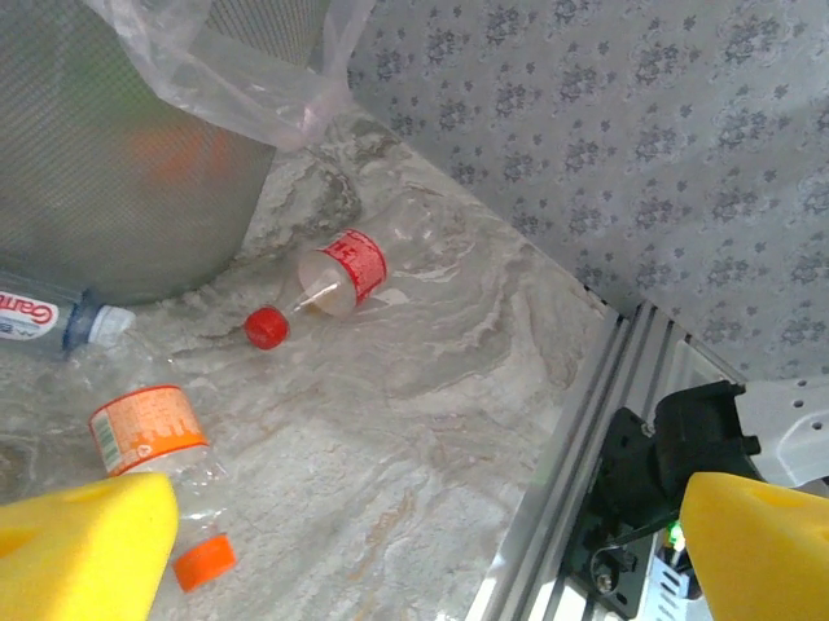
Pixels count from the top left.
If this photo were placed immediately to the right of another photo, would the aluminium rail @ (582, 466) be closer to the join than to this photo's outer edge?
no
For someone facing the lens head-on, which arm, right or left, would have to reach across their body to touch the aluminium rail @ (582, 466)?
right
